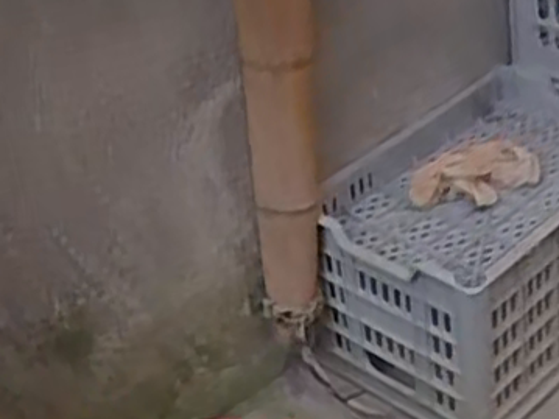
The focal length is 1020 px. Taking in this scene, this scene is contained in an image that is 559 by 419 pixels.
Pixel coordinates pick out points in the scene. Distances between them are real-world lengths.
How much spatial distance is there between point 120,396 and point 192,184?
0.262 meters

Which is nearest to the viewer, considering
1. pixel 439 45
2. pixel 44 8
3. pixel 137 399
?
pixel 44 8

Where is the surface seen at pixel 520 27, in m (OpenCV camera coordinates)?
(0.341, -0.257, 1.441)

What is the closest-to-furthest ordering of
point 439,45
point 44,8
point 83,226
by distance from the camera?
point 44,8, point 83,226, point 439,45

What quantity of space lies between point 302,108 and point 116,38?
0.227 meters

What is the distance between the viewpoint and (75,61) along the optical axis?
1.012 metres

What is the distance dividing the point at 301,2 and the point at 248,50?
0.079 meters

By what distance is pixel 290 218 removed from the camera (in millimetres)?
1197

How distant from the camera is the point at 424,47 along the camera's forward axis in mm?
1347

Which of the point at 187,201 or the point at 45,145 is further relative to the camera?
the point at 187,201

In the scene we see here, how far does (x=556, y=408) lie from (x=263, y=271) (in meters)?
0.409

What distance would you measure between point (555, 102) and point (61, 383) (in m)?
0.795

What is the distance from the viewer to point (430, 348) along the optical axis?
3.935ft

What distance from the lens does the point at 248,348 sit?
1299 millimetres

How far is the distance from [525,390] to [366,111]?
1.308 ft

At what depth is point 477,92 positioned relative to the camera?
1443mm

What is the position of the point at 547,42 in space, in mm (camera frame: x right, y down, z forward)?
(378, -235, 1440)

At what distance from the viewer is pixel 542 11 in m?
1.422

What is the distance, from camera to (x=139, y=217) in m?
1.112

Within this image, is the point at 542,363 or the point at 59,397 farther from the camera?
the point at 542,363

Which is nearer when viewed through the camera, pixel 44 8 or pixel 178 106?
pixel 44 8

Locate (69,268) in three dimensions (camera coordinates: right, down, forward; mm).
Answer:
(-221, 62, 1066)

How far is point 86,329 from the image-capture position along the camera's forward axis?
1105 mm
